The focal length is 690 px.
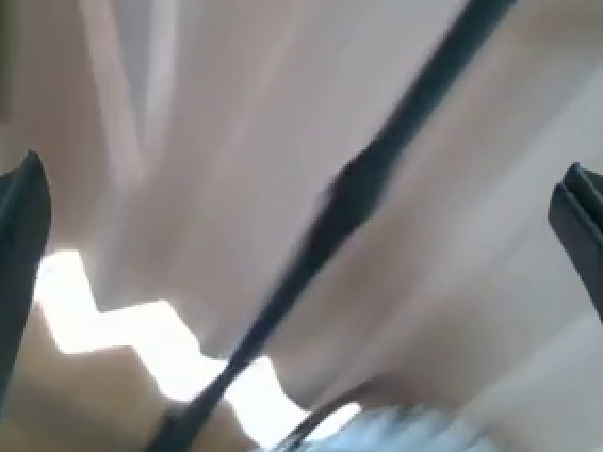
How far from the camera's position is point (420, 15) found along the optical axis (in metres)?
0.606

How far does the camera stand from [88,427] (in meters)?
1.014

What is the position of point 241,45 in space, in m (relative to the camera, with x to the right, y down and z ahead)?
(-0.061, -0.176, 0.674)

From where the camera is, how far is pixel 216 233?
925mm

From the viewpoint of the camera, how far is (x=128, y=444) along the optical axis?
3.378 feet

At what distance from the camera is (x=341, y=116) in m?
0.717

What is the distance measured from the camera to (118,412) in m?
1.042

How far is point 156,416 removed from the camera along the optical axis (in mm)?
1068

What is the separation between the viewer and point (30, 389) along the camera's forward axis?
3.295 feet

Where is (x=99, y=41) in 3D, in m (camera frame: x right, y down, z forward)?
(-0.213, -0.193, 0.708)

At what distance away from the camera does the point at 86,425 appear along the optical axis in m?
1.014
